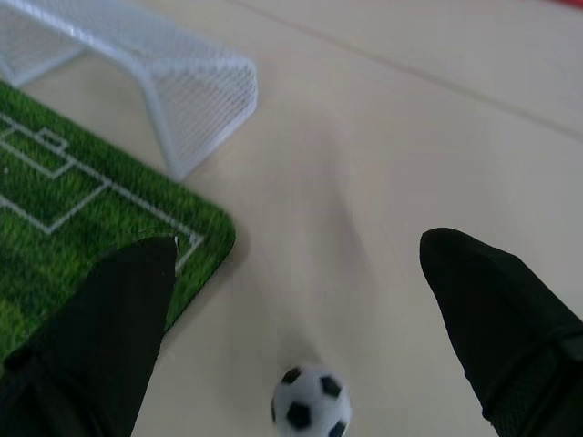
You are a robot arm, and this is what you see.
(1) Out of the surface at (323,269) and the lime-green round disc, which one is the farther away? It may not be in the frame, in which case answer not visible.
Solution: not visible
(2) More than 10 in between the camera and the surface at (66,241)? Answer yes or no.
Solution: No.
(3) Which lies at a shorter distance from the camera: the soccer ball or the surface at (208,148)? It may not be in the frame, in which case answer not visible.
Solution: the soccer ball
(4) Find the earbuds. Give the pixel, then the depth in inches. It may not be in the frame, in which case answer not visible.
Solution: not visible
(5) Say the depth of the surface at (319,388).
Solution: Looks like 4.0 in.
